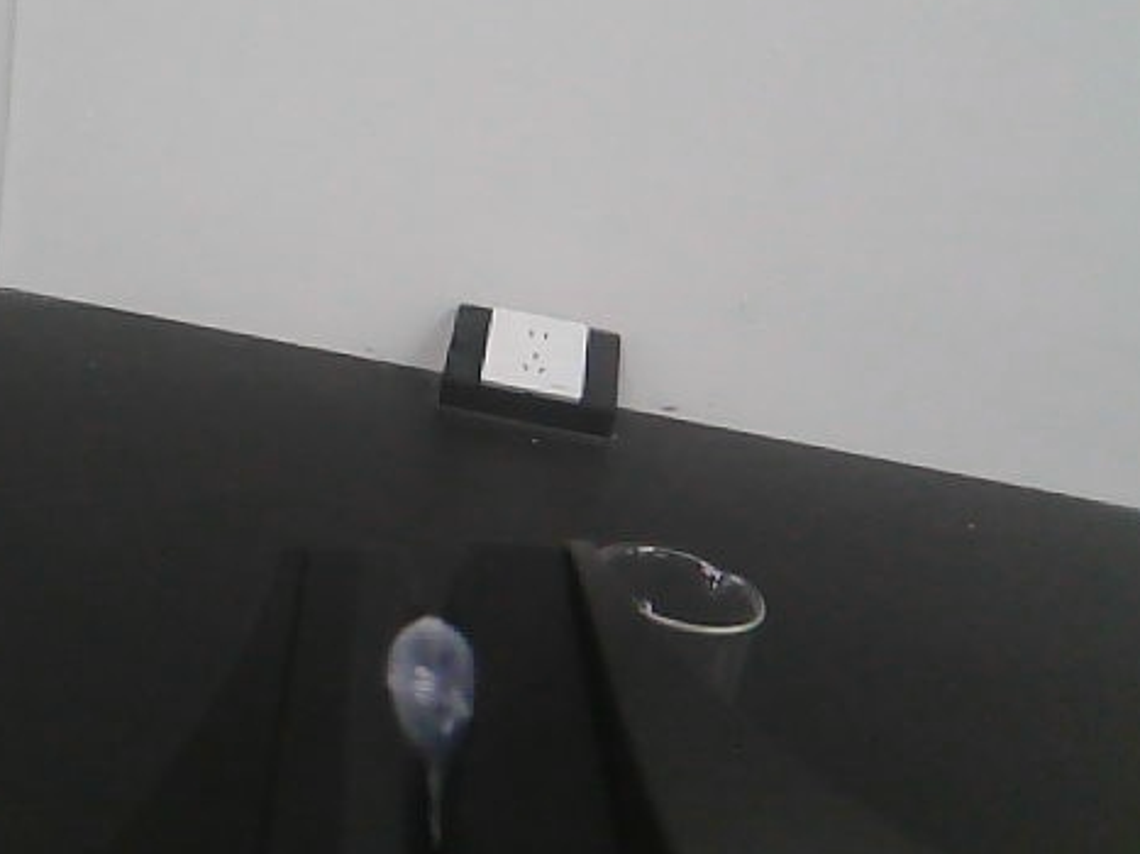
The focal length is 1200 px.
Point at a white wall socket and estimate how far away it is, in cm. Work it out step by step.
Position in the image: (535, 352)
Opposite edges: (485, 345), (584, 363)
Apparent size = √((584 - 485)² + (363 - 345)²) = 101 px
Real size ≈ 8.5 cm
Distance = focal length · real size / apparent size = 1200 · 8.5 / 101 = 101.0 cm
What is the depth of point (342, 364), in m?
1.051
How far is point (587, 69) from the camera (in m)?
0.998
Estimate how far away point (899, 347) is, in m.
1.038
